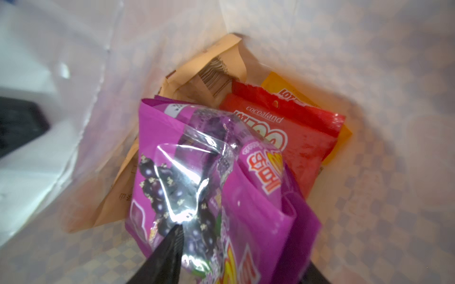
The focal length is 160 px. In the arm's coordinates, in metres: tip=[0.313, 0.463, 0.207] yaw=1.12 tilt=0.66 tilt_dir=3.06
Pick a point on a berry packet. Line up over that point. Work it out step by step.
Berry packet: pixel (215, 182)
Going straight down, the gripper lands at: (224, 233)
Gap right in the image ≈ -0.007 m
Gap up in the image ≈ 0.028 m
Image right, in the arm's axes = (cos(yaw), sin(yaw)) = (cos(1.12), sin(1.12)) = (0.436, 0.900)
Image up, in the arm's axes = (-sin(yaw), cos(yaw)) = (-0.900, 0.436)
Move = gap right × image right + gap up × image up = -0.007 × (0.436, 0.900) + 0.028 × (-0.900, 0.436) = (-0.028, 0.006) m
Target = tip + move = (0.313, 0.463) + (-0.028, 0.006) = (0.285, 0.469) m
Length of the move = √((-0.028)² + 0.006²) = 0.029 m
Lined up already (within 0.02 m)? 0.029 ≥ 0.02, so no
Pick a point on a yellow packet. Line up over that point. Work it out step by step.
Yellow packet: pixel (274, 84)
Going straight down, the gripper lands at: (224, 233)
Gap right in the image ≈ 0.037 m
Gap up in the image ≈ 0.144 m
Image right, in the arm's axes = (cos(yaw), sin(yaw)) = (cos(1.12), sin(1.12)) = (0.436, 0.900)
Image up, in the arm's axes = (-sin(yaw), cos(yaw)) = (-0.900, 0.436)
Move = gap right × image right + gap up × image up = 0.037 × (0.436, 0.900) + 0.144 × (-0.900, 0.436) = (-0.113, 0.096) m
Target = tip + move = (0.313, 0.463) + (-0.113, 0.096) = (0.200, 0.559) m
Length of the move = √((-0.113)² + 0.096²) = 0.148 m
Lined up already (within 0.02 m)? 0.148 ≥ 0.02, so no
